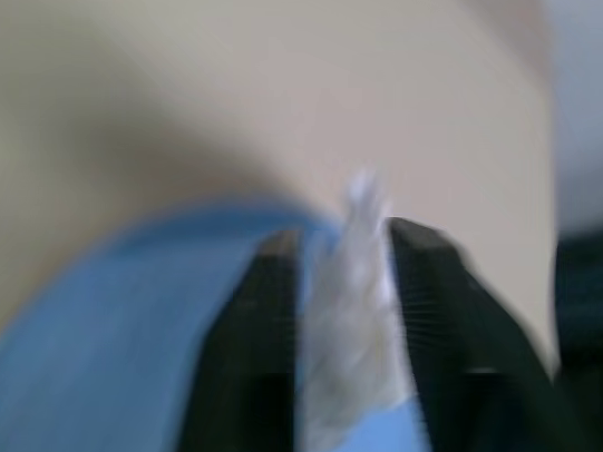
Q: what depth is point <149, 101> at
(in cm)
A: 18
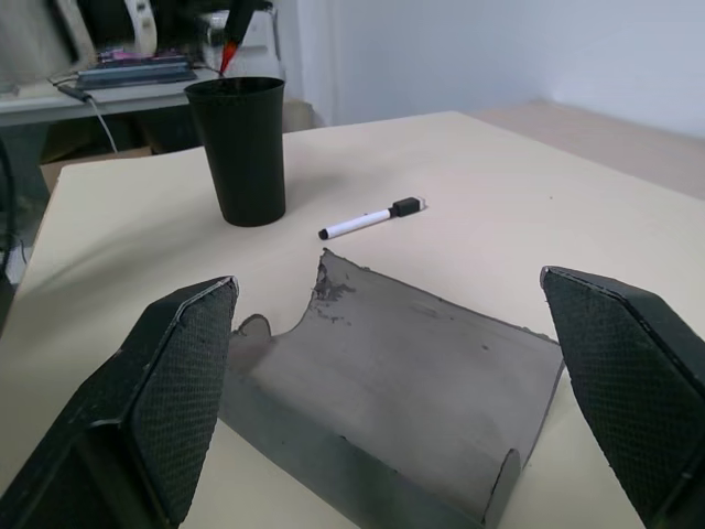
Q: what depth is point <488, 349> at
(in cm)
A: 21
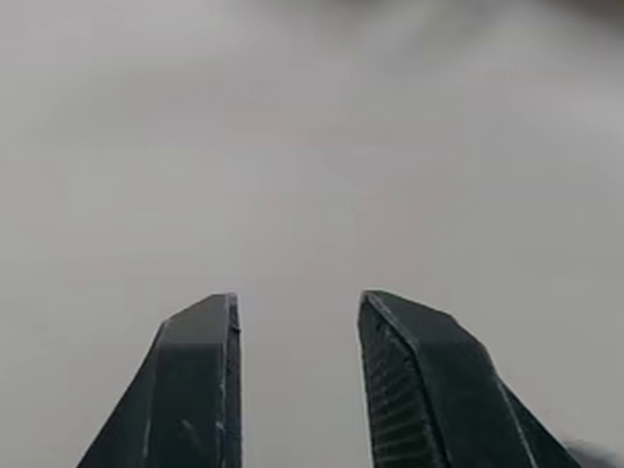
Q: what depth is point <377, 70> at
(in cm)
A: 33
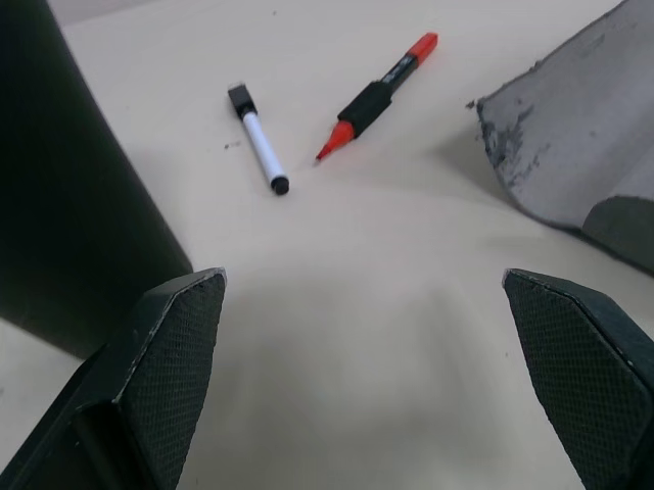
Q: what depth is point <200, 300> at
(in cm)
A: 9
